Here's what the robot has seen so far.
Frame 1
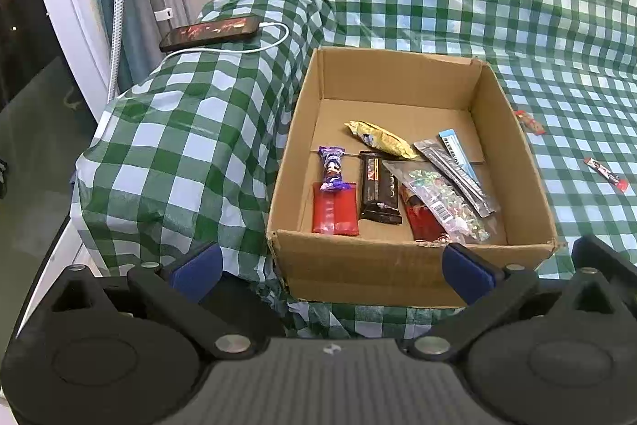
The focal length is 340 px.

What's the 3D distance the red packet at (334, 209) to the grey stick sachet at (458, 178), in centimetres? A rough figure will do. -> Around 17 cm
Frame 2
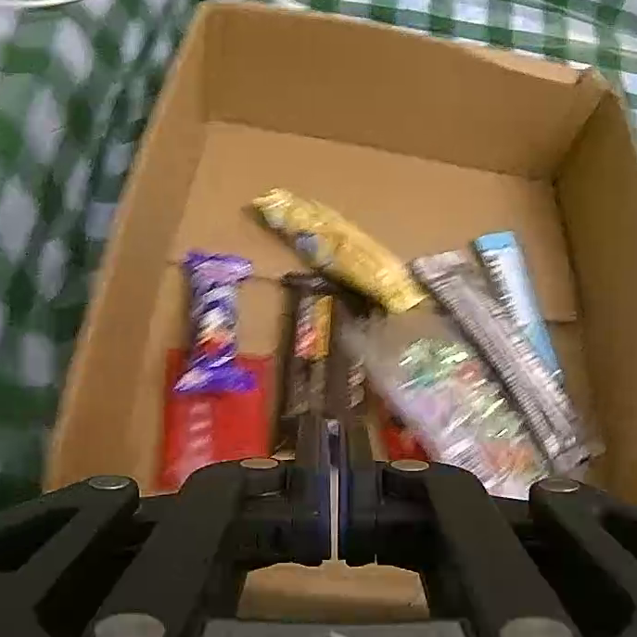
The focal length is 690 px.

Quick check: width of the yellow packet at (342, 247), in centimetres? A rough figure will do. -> Around 4 cm
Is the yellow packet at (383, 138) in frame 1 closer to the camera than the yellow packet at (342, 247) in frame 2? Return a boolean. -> False
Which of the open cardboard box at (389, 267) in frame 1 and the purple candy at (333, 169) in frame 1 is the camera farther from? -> The purple candy
